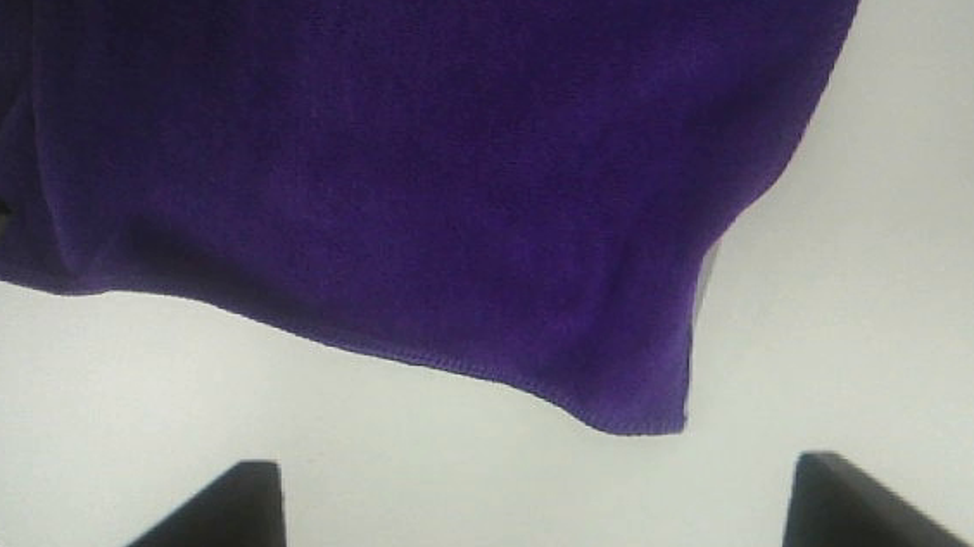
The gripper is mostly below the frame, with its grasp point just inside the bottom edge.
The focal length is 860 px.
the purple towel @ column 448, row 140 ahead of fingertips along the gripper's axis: 0.17 metres
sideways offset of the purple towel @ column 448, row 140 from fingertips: 0.02 metres left
